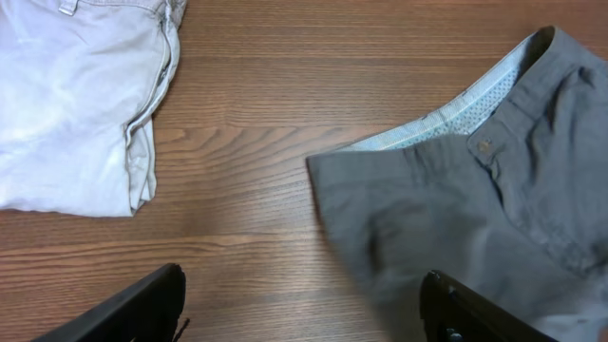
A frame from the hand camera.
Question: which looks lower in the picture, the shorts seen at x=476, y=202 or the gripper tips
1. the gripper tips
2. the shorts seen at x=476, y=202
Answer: 1

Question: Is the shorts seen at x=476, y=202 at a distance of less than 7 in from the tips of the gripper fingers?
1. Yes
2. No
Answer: 2

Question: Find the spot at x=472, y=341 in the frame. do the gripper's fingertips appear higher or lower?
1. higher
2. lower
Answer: 1

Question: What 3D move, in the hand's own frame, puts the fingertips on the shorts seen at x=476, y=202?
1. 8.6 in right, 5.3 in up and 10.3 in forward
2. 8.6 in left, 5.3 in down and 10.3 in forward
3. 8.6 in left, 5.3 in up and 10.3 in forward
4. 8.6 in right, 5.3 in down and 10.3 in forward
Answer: 4

